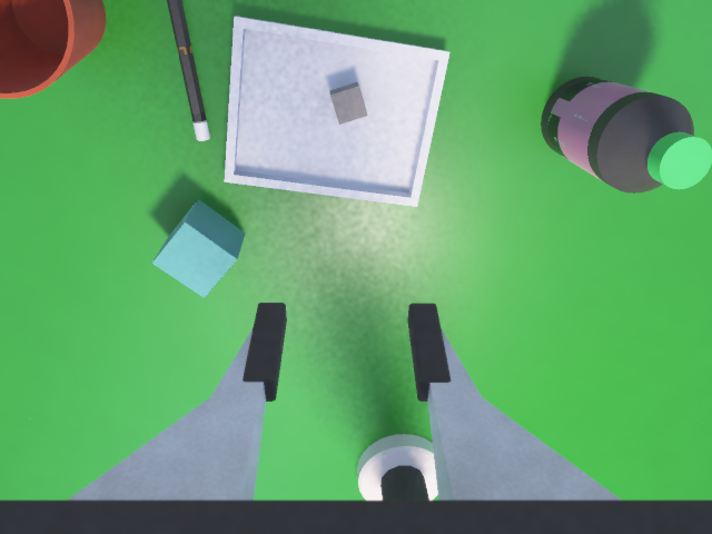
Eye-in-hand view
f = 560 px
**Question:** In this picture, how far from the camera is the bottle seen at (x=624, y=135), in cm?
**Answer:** About 33.6 centimeters.

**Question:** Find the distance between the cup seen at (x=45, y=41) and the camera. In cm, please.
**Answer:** The camera is 38.7 centimeters from the cup seen at (x=45, y=41).

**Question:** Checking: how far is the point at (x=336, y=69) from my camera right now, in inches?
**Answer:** It's 16.1 inches away.

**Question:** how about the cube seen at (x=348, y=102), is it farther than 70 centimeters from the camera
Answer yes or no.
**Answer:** No

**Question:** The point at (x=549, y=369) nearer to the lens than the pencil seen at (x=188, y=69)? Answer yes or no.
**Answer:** No

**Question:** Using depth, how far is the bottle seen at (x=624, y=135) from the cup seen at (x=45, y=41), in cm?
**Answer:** About 38.9 centimeters.

